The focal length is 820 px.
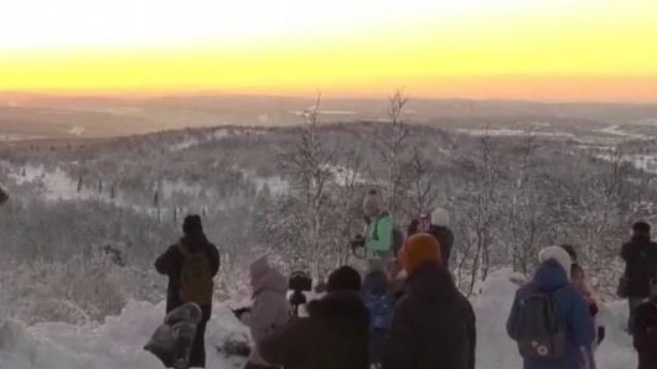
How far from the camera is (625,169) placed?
43.8 meters

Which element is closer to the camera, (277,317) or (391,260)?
(277,317)

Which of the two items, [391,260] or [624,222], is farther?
[624,222]

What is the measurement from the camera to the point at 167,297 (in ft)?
26.9

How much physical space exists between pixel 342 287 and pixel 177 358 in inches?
145

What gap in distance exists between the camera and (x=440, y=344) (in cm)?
465

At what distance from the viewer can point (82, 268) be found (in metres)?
49.7

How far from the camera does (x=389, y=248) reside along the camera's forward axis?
8.97 metres

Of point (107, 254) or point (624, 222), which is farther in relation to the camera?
point (107, 254)

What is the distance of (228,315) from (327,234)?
24262 mm

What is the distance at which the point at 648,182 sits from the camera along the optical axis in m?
55.0

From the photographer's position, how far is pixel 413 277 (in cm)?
470

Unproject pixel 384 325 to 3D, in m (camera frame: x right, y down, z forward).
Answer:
(0.41, 1.01, 5.93)

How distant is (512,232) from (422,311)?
33981 mm

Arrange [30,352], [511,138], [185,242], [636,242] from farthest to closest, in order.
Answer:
[511,138], [636,242], [185,242], [30,352]

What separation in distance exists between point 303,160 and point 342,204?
606 centimetres

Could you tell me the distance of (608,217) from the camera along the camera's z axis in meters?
34.5

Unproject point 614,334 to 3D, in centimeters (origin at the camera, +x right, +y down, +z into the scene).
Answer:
(374, 197, 1082)

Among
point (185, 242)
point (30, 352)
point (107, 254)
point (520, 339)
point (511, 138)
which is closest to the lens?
point (520, 339)

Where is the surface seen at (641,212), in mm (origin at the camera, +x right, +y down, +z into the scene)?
(14626, 1300, 38522)

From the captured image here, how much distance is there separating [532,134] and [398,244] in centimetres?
3056

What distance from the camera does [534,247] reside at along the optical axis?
36.8 m

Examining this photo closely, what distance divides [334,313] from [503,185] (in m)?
43.1
